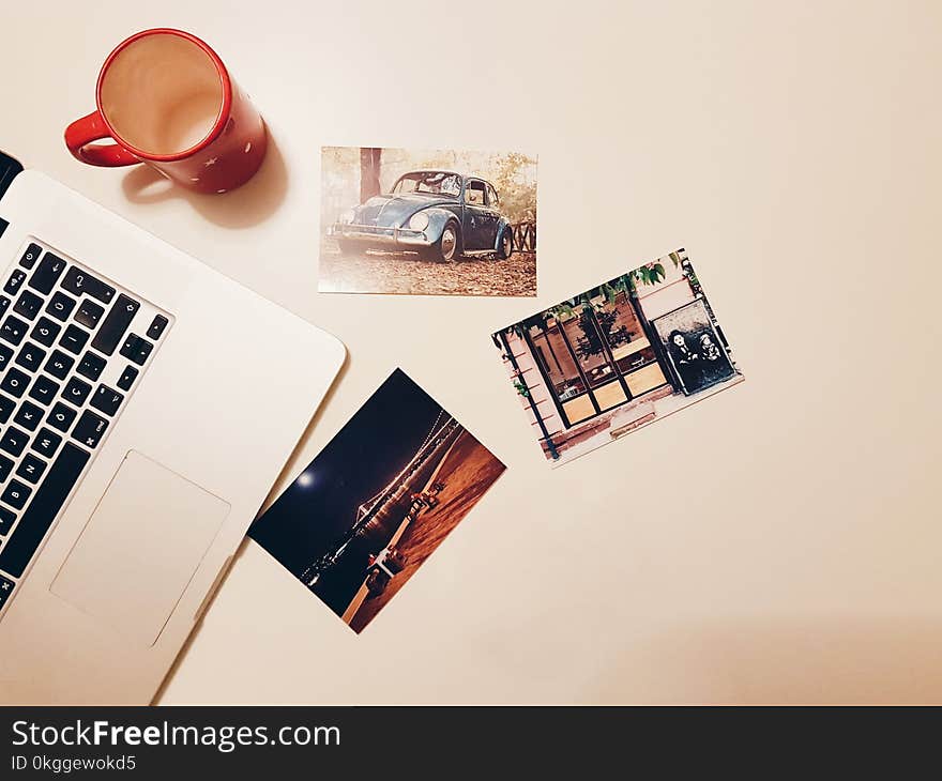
Operator: What's the distance to the laptop key at x=116, y=324 from the camera position?
Robot: 23.7 inches.
Operator: dist the photo of shop storefront at x=618, y=356 to the printed photo at x=377, y=500?
Robot: 7.6 inches.
Operator: Does the spot at x=914, y=27 lie beyond 20 inches of the camera?
Robot: Yes.
